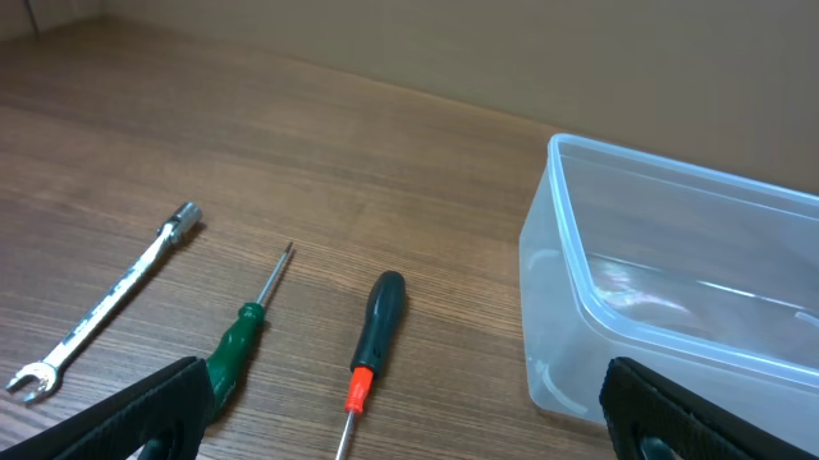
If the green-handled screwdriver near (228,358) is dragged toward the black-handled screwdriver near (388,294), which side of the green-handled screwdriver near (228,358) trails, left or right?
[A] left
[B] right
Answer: [A] left
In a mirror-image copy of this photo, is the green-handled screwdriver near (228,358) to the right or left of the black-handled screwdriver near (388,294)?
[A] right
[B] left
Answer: [A] right
